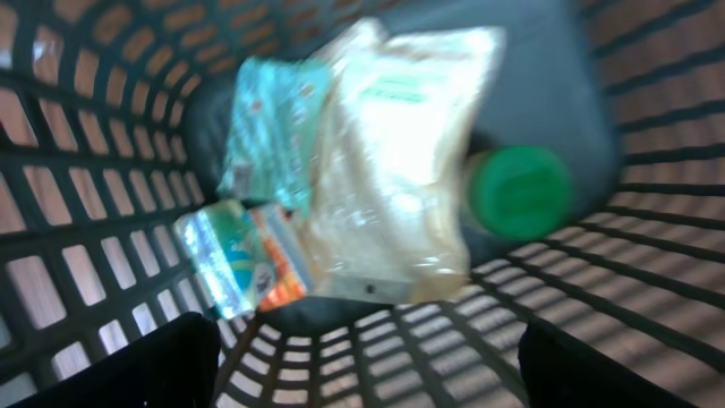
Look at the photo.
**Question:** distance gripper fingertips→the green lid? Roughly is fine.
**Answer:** 19 cm

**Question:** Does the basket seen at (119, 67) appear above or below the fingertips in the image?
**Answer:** above

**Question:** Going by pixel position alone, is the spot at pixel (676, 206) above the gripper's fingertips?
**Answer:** yes

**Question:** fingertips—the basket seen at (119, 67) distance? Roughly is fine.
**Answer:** 20 cm

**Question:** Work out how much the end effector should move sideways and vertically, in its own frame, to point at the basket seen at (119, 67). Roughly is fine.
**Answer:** left by 13 cm, up by 5 cm

